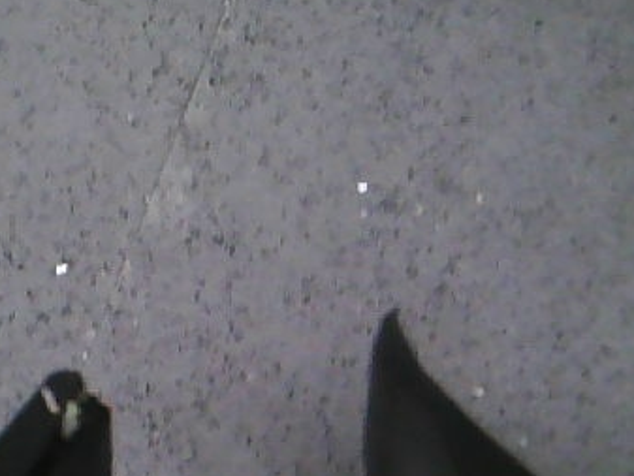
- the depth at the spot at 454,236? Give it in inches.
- 13.3 in
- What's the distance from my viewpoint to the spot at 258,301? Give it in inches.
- 12.7 in
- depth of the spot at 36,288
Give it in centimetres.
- 31.6 cm
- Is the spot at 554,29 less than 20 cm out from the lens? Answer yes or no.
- no
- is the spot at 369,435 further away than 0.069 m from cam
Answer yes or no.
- yes
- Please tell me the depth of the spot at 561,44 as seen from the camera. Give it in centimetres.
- 37.1 cm
